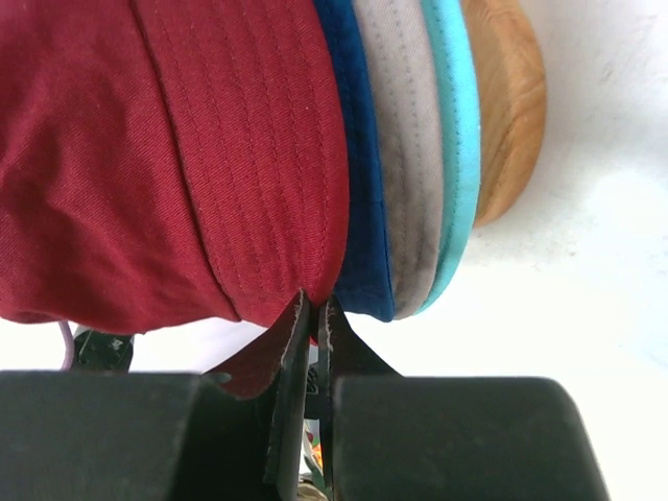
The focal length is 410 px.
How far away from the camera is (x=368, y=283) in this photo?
0.486 feet

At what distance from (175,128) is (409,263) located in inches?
3.75

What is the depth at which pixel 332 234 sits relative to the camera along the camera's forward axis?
0.436 feet

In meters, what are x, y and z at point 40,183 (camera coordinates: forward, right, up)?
(0.151, -0.110, 0.028)

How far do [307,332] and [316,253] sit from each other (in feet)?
0.131

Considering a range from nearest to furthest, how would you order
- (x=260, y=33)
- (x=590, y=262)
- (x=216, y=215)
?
(x=260, y=33) → (x=216, y=215) → (x=590, y=262)

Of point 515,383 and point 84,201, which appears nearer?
point 515,383

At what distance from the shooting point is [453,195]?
13.7cm

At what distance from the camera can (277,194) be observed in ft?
0.461

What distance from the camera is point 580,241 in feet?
0.659

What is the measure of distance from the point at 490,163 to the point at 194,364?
0.727m

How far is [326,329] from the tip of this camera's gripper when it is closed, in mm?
44

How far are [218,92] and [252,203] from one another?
0.125 ft

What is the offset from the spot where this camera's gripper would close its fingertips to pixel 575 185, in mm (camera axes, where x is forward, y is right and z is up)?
(46, 123, 51)

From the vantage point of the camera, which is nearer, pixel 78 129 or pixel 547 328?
pixel 78 129

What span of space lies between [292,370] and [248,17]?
0.110 m

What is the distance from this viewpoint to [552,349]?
236 millimetres

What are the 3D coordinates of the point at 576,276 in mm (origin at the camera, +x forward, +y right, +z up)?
(209, 125, -10)

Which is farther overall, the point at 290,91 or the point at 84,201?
the point at 84,201

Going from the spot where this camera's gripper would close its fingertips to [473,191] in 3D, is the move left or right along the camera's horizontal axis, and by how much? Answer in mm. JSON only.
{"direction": "right", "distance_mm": 52}

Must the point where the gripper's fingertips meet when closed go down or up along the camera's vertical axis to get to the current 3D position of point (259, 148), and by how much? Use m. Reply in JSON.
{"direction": "up", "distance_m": 0.053}

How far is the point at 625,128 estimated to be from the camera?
0.168 m

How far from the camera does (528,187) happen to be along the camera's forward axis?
0.222 metres

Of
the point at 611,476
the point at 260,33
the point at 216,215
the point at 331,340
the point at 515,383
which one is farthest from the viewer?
the point at 611,476

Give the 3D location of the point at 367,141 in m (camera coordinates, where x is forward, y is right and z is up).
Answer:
(0.129, 0.011, 0.036)

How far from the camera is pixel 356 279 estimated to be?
0.150 meters

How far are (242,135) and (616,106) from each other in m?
0.154
